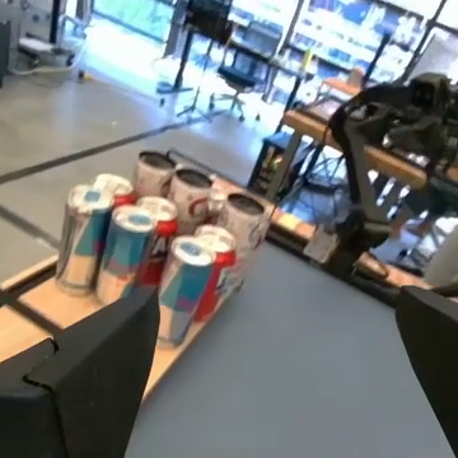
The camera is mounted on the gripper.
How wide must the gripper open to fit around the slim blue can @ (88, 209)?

0.048 m.

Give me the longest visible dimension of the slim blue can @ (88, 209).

0.137 m.

